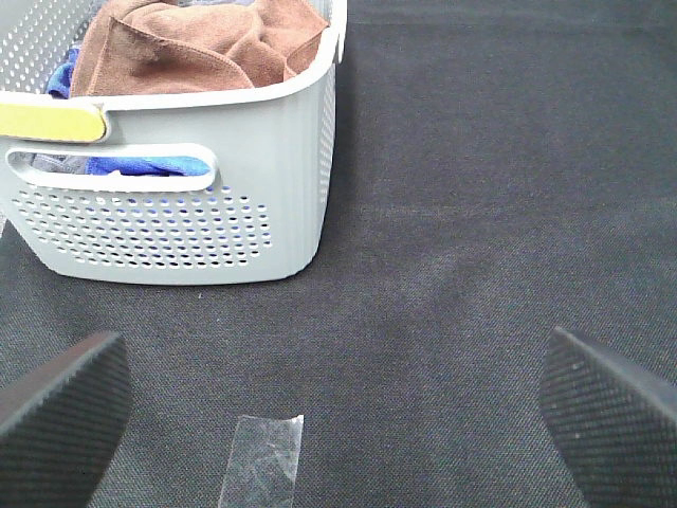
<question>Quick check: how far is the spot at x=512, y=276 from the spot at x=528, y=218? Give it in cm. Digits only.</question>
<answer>6.9</answer>
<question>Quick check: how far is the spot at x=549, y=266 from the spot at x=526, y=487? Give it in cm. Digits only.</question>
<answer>18.0</answer>
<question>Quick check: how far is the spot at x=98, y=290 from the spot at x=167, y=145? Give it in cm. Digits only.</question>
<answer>18.4</answer>
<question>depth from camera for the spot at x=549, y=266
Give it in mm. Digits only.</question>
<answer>437</answer>
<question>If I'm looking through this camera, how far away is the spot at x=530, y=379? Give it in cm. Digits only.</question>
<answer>37.4</answer>
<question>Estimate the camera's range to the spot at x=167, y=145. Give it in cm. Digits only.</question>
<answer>29.7</answer>
